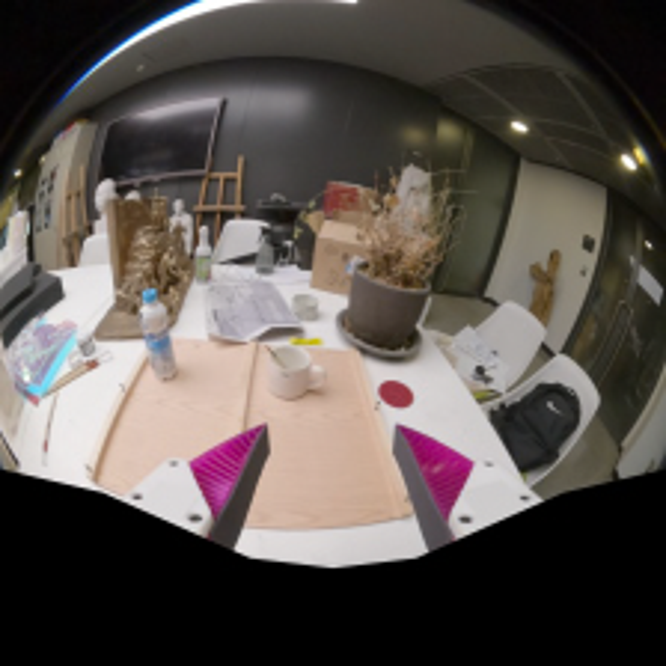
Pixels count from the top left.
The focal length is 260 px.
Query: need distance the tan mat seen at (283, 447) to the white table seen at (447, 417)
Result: Approx. 37.8 centimeters.
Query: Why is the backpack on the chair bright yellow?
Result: The backpack on the chair is actually black, not yellow.
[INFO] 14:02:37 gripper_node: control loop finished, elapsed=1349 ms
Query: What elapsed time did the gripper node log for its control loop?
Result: The logged elapsed time was 1349 ms.
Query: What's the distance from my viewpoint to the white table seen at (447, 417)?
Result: Approx. 54.9 centimeters.
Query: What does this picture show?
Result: It shows a wide fisheye view of a gripper over a busy white table in a room that looks like an art studio or meeting space.
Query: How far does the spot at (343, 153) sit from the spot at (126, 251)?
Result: Approx. 228.9 centimeters.
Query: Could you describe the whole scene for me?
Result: A cluttered white table stands in a room with dark walls, holding a wooden board with a mug and a water bottle on it, along with papers, a sculpture-like piece and a potted dry plant. White chairs surround the table, and easels and a large dark screen are in the background. Two gripper fingers with magenta inner faces reach in from the bottom.
